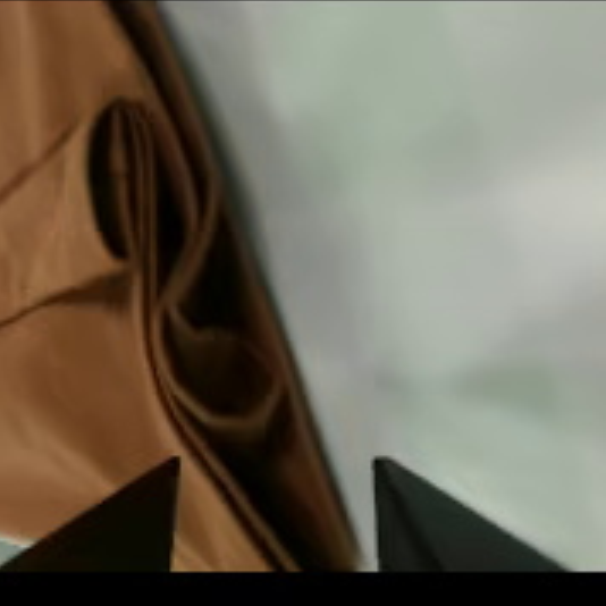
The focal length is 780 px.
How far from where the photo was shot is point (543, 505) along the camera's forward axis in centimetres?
16.5

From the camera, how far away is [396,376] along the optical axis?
0.181 meters

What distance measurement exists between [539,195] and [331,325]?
0.207 feet

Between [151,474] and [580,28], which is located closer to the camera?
[580,28]

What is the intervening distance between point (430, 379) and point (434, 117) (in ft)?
0.187

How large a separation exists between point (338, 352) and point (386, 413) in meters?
0.019

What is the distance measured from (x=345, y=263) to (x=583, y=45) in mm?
69

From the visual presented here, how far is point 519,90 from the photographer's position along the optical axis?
138 millimetres

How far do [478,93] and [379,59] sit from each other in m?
0.023

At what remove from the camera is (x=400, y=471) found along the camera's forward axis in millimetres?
183

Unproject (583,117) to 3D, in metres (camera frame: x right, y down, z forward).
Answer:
(0.046, -0.031, 0.132)

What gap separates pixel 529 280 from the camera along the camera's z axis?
14.9 cm

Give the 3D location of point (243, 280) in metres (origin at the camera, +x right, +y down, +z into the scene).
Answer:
(-0.015, -0.006, 0.201)

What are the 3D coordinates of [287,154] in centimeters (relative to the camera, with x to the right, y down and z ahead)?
(-0.4, -3.4, 17.9)

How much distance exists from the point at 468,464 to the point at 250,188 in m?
0.083

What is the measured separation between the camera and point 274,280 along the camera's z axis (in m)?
0.197

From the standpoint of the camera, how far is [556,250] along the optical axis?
14.4cm

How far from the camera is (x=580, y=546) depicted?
0.531 ft

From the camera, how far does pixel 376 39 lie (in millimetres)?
154
